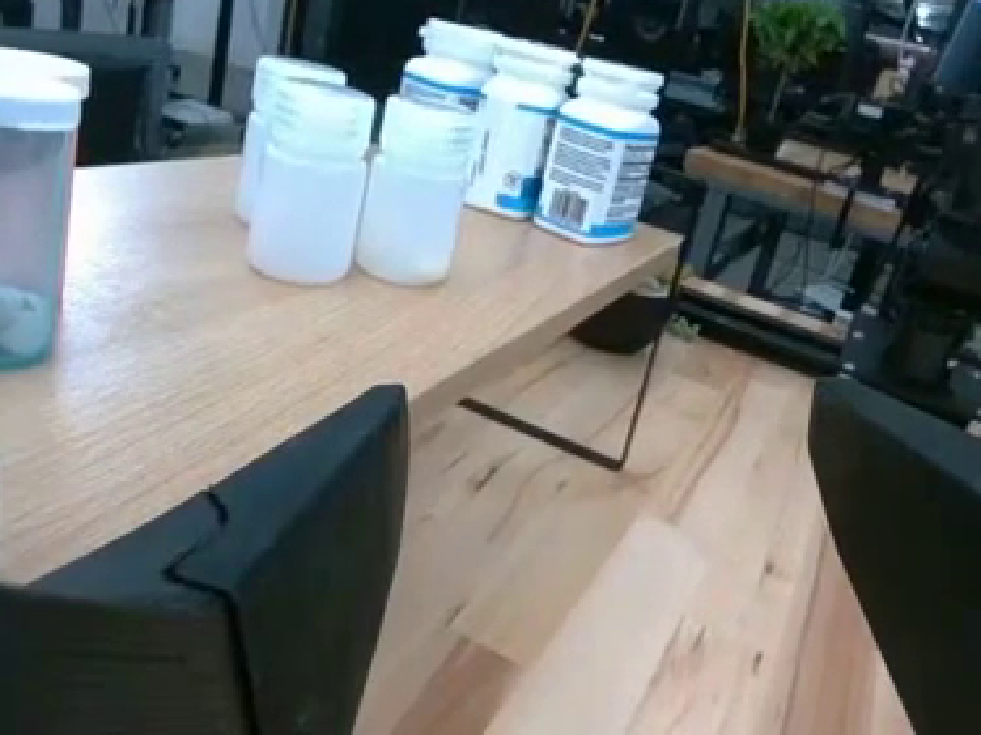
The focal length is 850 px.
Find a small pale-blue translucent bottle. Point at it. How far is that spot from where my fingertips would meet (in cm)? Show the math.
Where the fingertips would meet: pixel (609, 423), depth ≈ 11.0 cm
Small pale-blue translucent bottle: pixel (9, 111), depth ≈ 16.3 cm
Forward = object depth - fingertip depth = 16.3 - 11.0 = 5.3 cm
Right of the fingertips ≈ -11.1 cm
Down from the fingertips ≈ -5.1 cm
Total distance = √(forward² + right² + down²) = √(5.3² + (-11.1)² + (-5.1)²) = 13.3 cm
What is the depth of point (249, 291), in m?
0.257
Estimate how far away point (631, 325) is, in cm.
68.2
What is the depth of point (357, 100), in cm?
26.1
